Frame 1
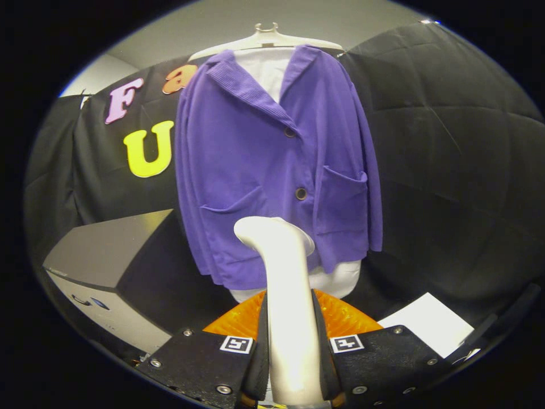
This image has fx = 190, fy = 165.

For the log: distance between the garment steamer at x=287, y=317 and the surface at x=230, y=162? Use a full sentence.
As the crow flies, the garment steamer at x=287, y=317 to the surface at x=230, y=162 is 29.3 cm.
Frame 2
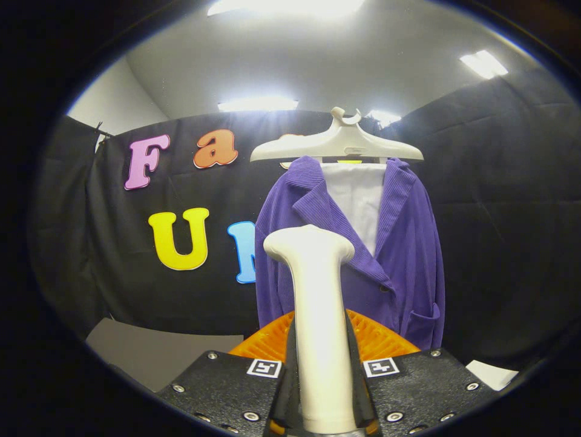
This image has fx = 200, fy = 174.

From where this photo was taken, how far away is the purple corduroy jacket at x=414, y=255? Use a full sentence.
The camera sees the purple corduroy jacket at x=414, y=255 at a depth of 31.3 cm.
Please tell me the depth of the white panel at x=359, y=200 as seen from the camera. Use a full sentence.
Judging by eye, the white panel at x=359, y=200 is 34.0 cm from the camera.
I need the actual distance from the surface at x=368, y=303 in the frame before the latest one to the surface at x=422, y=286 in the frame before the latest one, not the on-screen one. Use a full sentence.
The estimated distance from the surface at x=422, y=286 in the frame before the latest one to the surface at x=368, y=303 in the frame before the latest one is 30.6 cm.
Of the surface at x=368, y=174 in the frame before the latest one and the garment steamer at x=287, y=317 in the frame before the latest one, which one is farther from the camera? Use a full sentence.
In terms of distance to the camera, between the garment steamer at x=287, y=317 in the frame before the latest one and the surface at x=368, y=174 in the frame before the latest one the larger belongs to the surface at x=368, y=174 in the frame before the latest one.
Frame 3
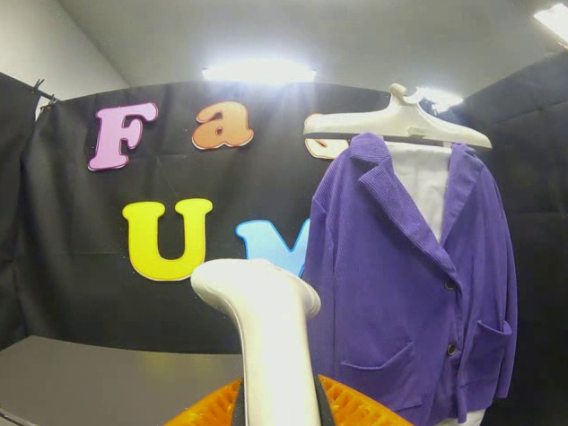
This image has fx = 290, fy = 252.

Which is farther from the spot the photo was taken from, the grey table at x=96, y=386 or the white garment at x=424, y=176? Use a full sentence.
Comparing the grey table at x=96, y=386 with the white garment at x=424, y=176, the object at greater depth is the white garment.
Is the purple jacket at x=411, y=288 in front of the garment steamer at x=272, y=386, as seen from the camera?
No.
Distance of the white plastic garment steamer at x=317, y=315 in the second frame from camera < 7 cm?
No.
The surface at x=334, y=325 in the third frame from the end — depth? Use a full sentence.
From where the picture was taken, the surface at x=334, y=325 in the third frame from the end is about 7.4 cm away.
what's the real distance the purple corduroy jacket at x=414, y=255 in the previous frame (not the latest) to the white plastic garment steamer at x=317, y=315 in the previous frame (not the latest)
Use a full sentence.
The purple corduroy jacket at x=414, y=255 in the previous frame (not the latest) and the white plastic garment steamer at x=317, y=315 in the previous frame (not the latest) sit about 30.0 cm from each other.
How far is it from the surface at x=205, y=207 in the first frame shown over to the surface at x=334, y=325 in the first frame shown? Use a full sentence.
Measured point to point, the surface at x=205, y=207 in the first frame shown and the surface at x=334, y=325 in the first frame shown are 30.3 cm apart.
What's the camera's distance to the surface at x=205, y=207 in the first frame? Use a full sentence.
The camera is separated from the surface at x=205, y=207 in the first frame by 32.6 cm.
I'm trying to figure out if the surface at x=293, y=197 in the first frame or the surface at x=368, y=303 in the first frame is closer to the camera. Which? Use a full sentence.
Between the surface at x=293, y=197 in the first frame and the surface at x=368, y=303 in the first frame, the one that comes first in depth is the surface at x=293, y=197 in the first frame.
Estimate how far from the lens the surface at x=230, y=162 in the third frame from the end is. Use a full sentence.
The image puts the surface at x=230, y=162 in the third frame from the end at a depth of 31.8 cm.
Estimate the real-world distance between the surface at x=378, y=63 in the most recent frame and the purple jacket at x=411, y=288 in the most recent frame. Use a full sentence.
Going straight from the surface at x=378, y=63 in the most recent frame to the purple jacket at x=411, y=288 in the most recent frame covers 302.1 cm.
